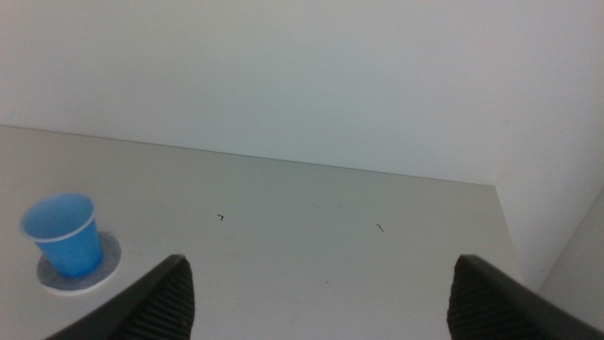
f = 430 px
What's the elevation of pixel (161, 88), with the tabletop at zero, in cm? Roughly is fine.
9 centimeters
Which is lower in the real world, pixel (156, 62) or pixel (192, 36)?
pixel (156, 62)
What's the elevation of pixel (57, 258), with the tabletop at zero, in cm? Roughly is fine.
4 centimeters
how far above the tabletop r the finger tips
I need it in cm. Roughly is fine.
31 centimeters
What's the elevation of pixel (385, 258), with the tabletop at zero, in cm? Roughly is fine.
0 centimeters
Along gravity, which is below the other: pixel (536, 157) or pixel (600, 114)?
pixel (536, 157)
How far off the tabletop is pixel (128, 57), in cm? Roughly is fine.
14 centimeters
